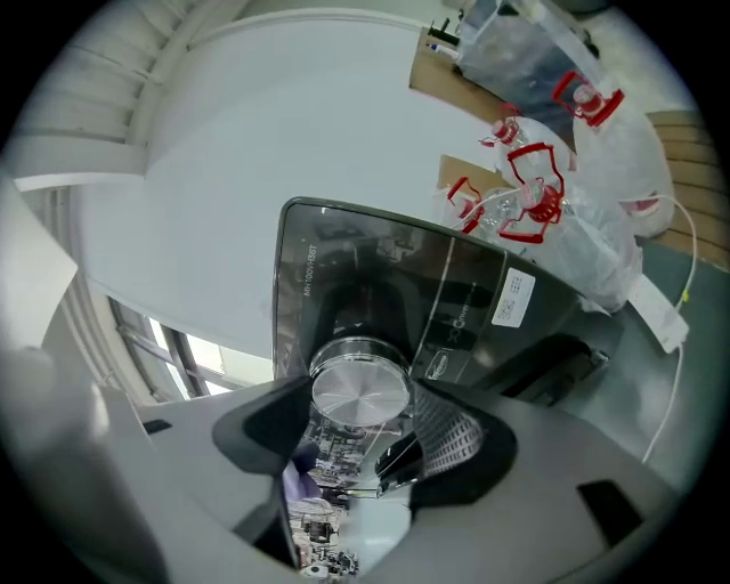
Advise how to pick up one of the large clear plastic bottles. Lift it by its handle.
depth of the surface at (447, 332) about 9.9 cm
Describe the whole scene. A gripper's two dark-tipped fingers reach toward a dark, glossy appliance panel. Large clear plastic containers stand behind it near a pale wall. A window is visible at the left, and a cluttered room shows at the bottom.
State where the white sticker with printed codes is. The sticker is on the dark glossy panel of the appliance.
